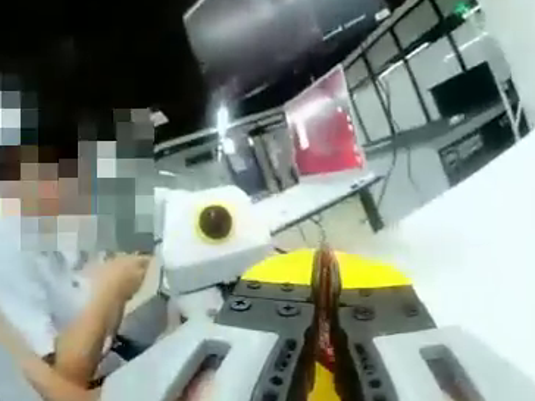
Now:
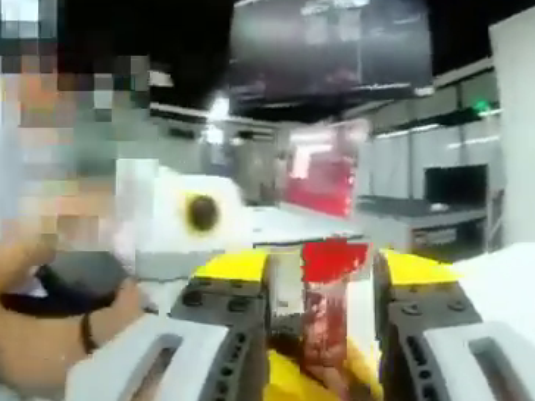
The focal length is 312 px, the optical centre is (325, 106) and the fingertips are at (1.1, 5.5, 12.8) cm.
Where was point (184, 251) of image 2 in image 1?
[207, 260]
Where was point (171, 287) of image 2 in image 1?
[203, 295]
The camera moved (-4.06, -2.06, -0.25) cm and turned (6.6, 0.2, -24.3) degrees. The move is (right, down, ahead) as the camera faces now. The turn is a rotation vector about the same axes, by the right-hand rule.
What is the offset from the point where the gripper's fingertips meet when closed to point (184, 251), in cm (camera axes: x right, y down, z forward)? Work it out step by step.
Match in image 1: (207, 260)
Lens distortion: too large to triangulate
Estimated depth ≈ 15.3 cm
Right of the camera ≈ -8.2 cm
Down from the camera ≈ 8.5 cm
Offset = (right, down, depth) - fingertips = (-8.2, 8.5, 15.3) - (1.1, 5.5, 12.8) = (-9.3, 3.0, 2.5) cm
Between the fingers? no
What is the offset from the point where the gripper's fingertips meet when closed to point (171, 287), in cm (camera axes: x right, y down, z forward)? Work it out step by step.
Match in image 1: (203, 295)
Lens distortion: too large to triangulate
Estimated depth ≈ 14.1 cm
Right of the camera ≈ -8.9 cm
Down from the camera ≈ 10.4 cm
Offset = (right, down, depth) - fingertips = (-8.9, 10.4, 14.1) - (1.1, 5.5, 12.8) = (-10.0, 4.9, 1.3) cm
Between the fingers? no
